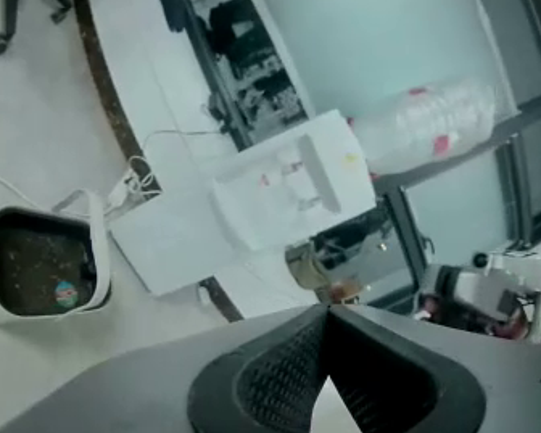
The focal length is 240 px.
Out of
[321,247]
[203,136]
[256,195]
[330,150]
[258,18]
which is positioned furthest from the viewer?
[321,247]

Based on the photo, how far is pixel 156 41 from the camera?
0.798 metres

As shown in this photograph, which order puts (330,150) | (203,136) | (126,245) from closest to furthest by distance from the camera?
(330,150), (126,245), (203,136)

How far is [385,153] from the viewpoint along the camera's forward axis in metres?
0.640

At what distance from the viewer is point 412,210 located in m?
1.213

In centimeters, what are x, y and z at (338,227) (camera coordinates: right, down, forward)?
(41.6, 7.5, 145.7)

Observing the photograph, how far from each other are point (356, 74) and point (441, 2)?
676mm

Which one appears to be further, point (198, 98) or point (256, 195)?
point (198, 98)

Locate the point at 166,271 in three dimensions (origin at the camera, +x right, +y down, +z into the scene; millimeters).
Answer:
(-343, 182, 799)

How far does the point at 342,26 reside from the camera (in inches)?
37.36

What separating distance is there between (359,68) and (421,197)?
777 millimetres

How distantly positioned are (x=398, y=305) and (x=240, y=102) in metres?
1.614

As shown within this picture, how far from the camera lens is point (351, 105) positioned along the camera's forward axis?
3.573 feet

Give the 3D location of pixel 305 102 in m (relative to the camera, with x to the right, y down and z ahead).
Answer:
(0.159, -0.566, 1.114)

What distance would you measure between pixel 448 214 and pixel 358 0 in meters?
1.305

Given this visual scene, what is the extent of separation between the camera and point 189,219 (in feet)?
2.357

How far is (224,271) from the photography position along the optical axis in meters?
1.102

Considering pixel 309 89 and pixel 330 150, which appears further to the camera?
pixel 309 89

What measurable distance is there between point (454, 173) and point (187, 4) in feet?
5.715

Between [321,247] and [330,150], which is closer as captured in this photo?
[330,150]

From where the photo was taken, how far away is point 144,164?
3.138 feet

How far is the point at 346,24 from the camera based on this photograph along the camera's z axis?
942mm

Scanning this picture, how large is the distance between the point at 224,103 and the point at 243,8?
20.78 inches
